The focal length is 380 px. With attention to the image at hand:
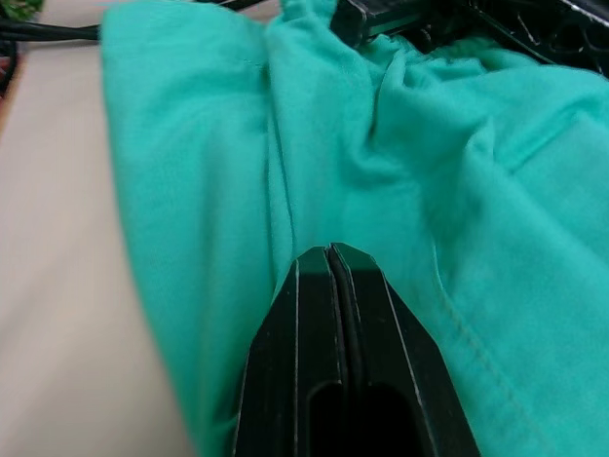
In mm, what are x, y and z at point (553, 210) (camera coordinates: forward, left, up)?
(88, -58, 4)

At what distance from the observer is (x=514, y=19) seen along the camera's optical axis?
0.122 meters

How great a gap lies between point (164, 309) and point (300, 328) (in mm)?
42

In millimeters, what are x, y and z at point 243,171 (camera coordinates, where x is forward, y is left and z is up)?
(103, 16, 15)

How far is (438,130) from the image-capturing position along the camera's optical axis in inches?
4.09

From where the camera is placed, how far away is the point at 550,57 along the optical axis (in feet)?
0.386

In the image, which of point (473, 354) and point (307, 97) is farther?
point (307, 97)

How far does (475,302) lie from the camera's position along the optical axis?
0.256 ft

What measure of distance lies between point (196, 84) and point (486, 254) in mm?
104

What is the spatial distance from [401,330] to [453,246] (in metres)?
0.032

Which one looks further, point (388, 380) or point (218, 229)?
point (218, 229)

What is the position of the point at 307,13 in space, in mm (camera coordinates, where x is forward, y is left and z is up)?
(139, -1, 78)

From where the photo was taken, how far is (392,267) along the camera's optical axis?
0.314 feet

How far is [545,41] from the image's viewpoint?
0.383 feet

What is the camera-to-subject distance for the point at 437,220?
0.097 m

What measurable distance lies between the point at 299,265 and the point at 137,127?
2.79 inches

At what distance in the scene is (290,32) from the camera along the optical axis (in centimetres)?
12.6

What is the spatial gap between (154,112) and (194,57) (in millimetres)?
33

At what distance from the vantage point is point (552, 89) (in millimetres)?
102

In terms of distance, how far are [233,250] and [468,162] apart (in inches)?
2.41

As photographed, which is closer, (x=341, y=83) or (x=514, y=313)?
(x=514, y=313)
